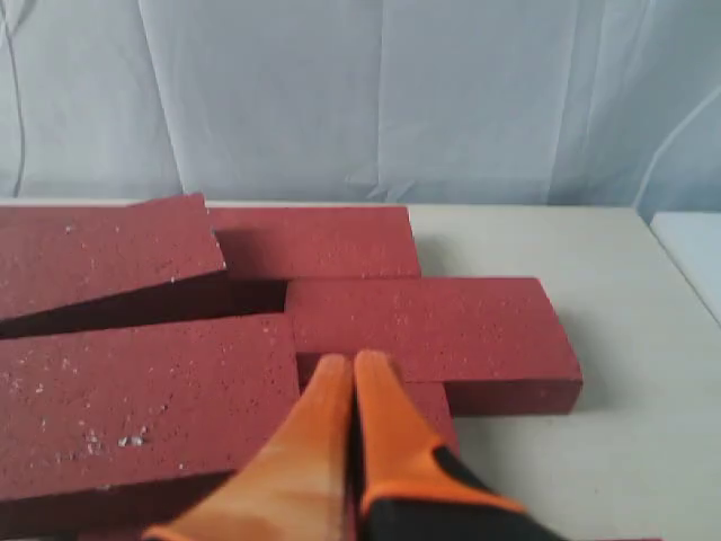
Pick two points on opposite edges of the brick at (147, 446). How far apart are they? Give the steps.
True span: about 12.3 cm
Edge pixels: (135, 328), (155, 520)
Span in pixels = sqrt((155 - 135)^2 + (520 - 328)^2) = 193 px
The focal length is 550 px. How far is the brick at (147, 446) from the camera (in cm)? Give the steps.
Depth = focal length * true span / span in pixels = 550 * 12.3 / 193 = 35.1 cm
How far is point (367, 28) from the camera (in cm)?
57.4
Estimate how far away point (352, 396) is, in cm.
9.7
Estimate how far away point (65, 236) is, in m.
0.463
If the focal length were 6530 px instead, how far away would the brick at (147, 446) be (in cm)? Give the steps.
Depth = focal length * true span / span in pixels = 6530 * 12.3 / 193 = 416.2 cm
